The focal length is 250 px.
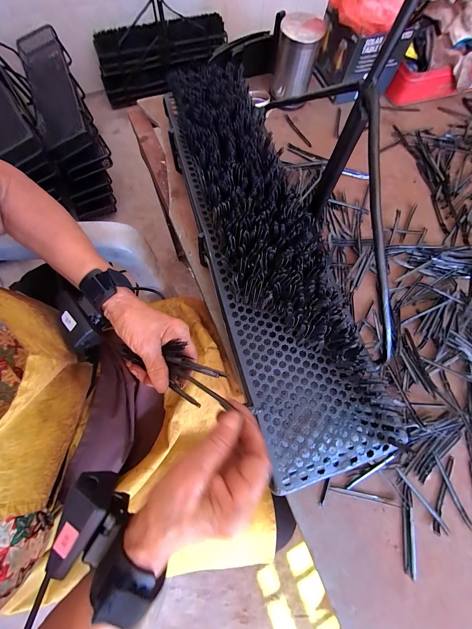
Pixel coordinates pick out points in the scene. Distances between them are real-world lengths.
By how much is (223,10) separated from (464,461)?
1.787 metres

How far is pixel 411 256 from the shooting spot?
423 mm

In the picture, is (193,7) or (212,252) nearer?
(212,252)

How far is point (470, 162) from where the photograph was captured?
505mm

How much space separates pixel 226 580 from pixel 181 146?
1.081m

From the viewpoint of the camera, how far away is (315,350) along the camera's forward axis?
0.284m

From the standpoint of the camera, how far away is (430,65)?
508 mm

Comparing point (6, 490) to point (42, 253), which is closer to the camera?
point (6, 490)

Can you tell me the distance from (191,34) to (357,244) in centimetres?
139.9

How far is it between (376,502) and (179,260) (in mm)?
925

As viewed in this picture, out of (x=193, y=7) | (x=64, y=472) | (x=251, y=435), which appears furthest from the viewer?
(x=193, y=7)

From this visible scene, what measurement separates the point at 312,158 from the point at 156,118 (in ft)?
1.071

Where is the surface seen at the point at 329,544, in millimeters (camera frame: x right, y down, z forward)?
(112, 280, 302)

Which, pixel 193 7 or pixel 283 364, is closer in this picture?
pixel 283 364

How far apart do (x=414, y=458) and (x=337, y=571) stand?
0.168 metres

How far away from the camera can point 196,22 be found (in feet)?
3.634

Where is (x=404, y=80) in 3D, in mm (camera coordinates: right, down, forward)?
(350, -491, 523)

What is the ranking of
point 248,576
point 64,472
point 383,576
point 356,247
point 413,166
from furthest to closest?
point 248,576, point 413,166, point 356,247, point 383,576, point 64,472

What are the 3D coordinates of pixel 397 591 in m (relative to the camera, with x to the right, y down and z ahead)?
(0.190, 0.326, 0.294)

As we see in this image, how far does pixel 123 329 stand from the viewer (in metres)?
0.254

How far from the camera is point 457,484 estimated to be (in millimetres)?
335

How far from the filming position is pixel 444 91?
556 millimetres

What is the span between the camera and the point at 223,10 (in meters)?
1.106
